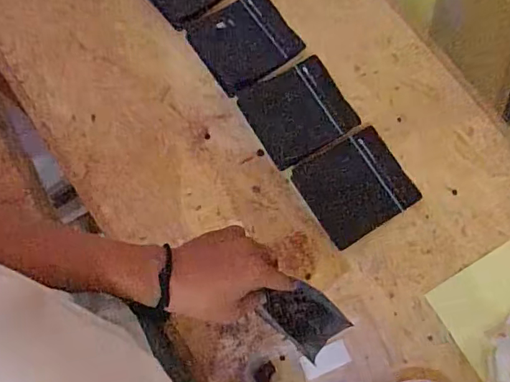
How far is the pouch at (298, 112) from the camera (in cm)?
72.6
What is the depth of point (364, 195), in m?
0.696
